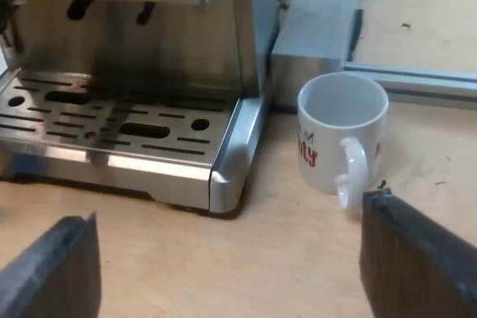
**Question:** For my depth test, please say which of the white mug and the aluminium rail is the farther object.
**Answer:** aluminium rail

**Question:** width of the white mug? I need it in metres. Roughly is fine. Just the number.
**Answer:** 0.08

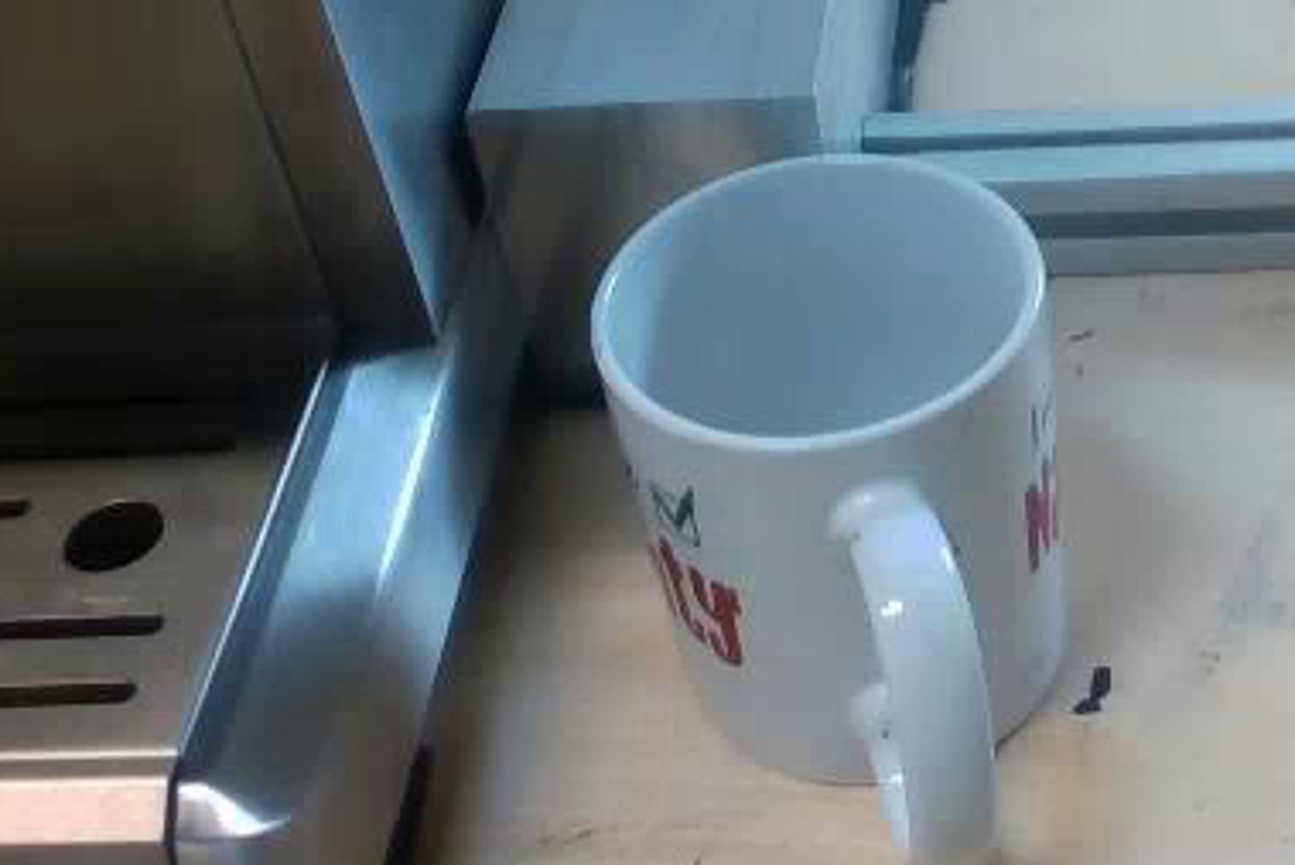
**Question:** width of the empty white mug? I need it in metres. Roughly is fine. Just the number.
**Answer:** 0.07

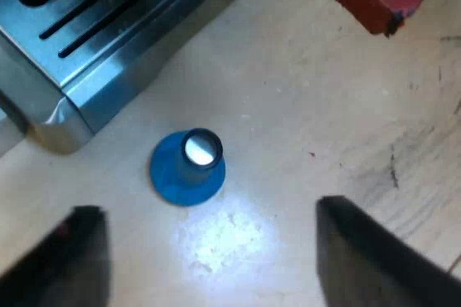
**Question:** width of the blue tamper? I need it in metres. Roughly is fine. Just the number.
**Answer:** 0.05

